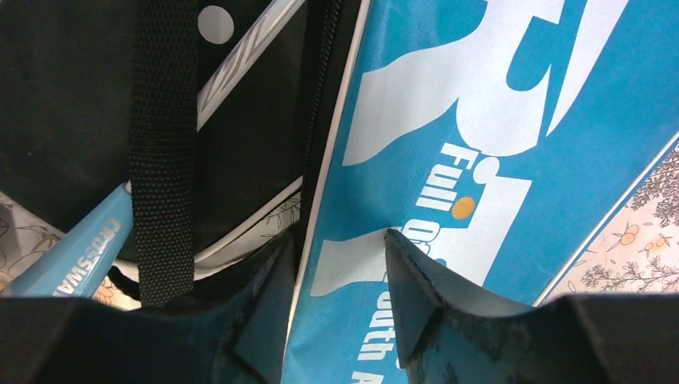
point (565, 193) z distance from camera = 16 cm
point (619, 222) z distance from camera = 22 cm
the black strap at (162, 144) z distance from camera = 11 cm
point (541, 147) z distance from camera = 14 cm
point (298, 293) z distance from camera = 14 cm
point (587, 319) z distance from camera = 3 cm
